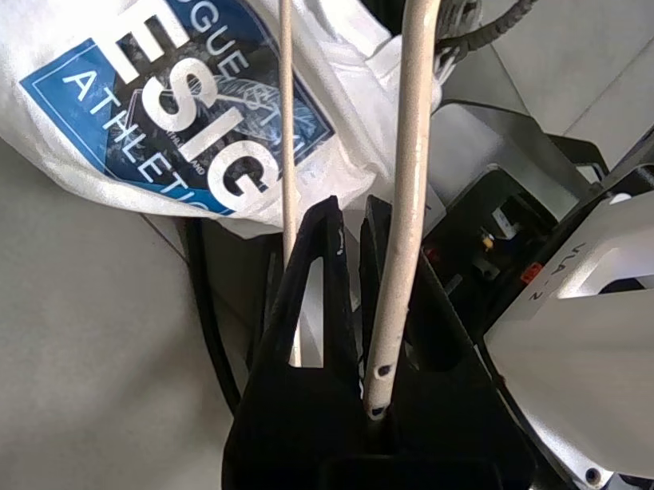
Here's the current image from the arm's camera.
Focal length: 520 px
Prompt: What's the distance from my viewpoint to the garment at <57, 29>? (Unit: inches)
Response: 10.4 inches

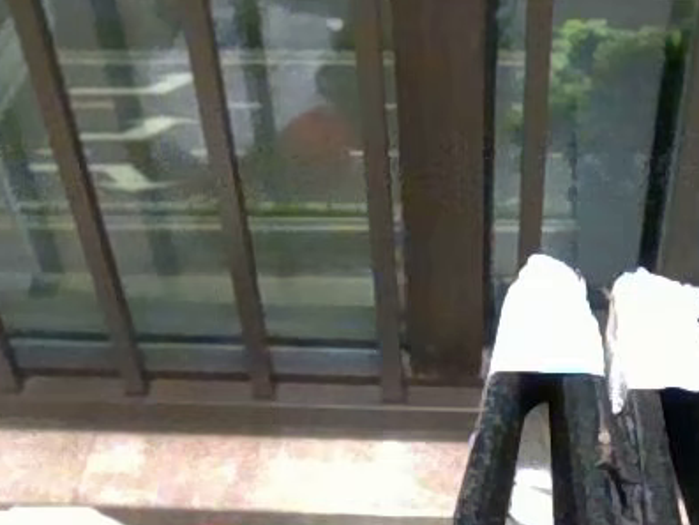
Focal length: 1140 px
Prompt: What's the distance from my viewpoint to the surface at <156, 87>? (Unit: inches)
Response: 37.9 inches

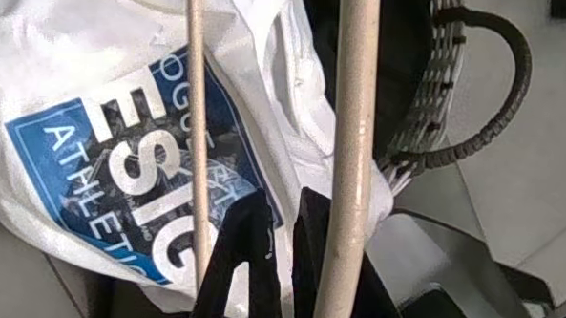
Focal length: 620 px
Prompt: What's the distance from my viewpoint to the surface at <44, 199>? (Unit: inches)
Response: 14.6 inches

